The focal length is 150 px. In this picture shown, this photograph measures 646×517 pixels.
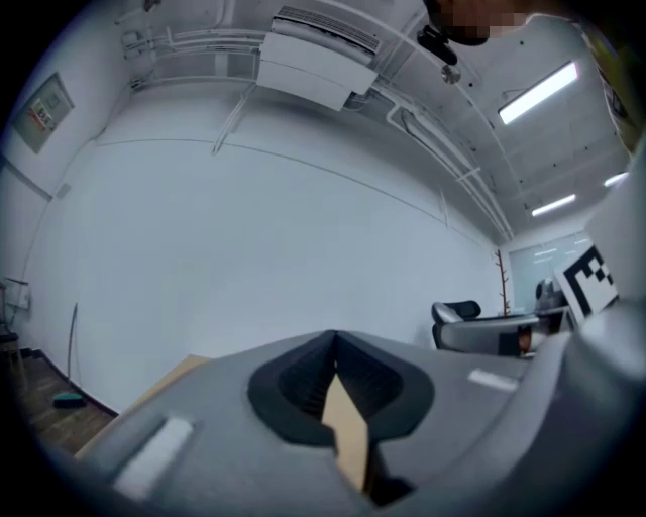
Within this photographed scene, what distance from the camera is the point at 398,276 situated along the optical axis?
119.1cm

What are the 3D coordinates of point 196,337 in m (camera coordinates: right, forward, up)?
(-0.676, 0.590, -0.413)

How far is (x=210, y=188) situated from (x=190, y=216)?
21.4 centimetres

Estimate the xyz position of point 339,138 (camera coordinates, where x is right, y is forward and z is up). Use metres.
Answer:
(0.120, 1.280, 1.177)

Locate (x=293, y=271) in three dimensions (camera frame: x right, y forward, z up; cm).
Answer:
(-19.9, 87.1, -7.7)

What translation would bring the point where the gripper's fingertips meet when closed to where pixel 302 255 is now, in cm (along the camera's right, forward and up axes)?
(-16.0, 80.0, 6.5)

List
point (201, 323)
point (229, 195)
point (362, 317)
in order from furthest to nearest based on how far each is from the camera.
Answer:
1. point (362, 317)
2. point (229, 195)
3. point (201, 323)

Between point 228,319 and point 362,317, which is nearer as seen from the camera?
point 228,319

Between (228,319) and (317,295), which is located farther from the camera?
(317,295)

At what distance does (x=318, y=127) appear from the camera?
121.1cm

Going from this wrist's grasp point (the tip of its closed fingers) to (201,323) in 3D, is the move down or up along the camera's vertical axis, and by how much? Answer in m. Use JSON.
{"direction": "down", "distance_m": 0.285}

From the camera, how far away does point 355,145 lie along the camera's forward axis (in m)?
1.347

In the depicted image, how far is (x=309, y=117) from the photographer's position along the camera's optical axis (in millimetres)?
1200

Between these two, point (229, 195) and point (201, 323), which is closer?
point (201, 323)

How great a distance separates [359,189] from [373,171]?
36.3cm

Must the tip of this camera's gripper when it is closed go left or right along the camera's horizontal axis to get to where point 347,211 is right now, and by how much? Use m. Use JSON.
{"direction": "right", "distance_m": 0.144}

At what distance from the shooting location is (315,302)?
883mm

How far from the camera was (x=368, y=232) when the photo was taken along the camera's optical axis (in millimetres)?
1152

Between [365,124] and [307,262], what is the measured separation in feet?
6.341

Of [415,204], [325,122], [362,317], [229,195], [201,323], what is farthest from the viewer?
[415,204]

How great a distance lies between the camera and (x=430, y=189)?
1800 millimetres

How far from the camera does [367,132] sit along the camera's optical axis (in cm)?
150.4

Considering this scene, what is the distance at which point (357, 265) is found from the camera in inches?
41.45

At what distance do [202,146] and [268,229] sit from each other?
0.831m

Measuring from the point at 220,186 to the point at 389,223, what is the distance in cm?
130.5

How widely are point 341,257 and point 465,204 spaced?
3248mm

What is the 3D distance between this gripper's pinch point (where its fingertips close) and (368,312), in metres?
1.003
